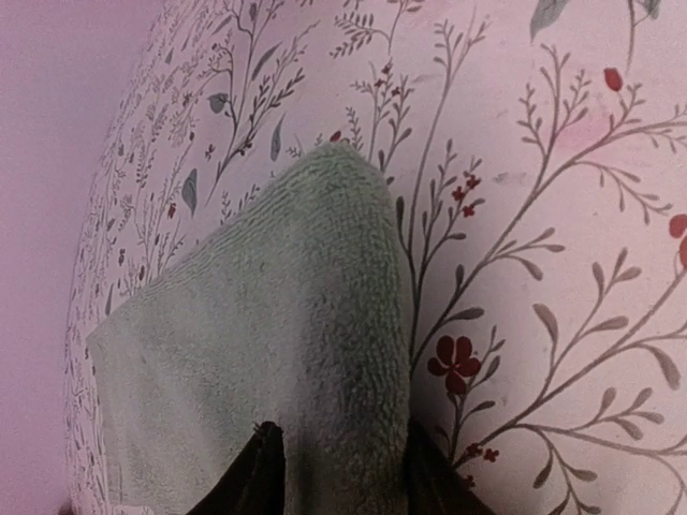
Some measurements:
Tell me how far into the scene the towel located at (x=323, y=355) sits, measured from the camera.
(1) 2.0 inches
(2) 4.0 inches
2
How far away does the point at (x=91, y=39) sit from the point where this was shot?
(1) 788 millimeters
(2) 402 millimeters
2
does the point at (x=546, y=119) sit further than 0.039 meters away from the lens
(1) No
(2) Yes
2
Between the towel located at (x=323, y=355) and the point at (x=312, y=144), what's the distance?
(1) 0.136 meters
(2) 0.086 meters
2
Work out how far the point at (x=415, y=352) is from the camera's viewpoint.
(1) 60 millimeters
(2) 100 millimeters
2
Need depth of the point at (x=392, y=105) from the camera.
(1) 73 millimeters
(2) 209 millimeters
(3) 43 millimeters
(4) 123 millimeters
4
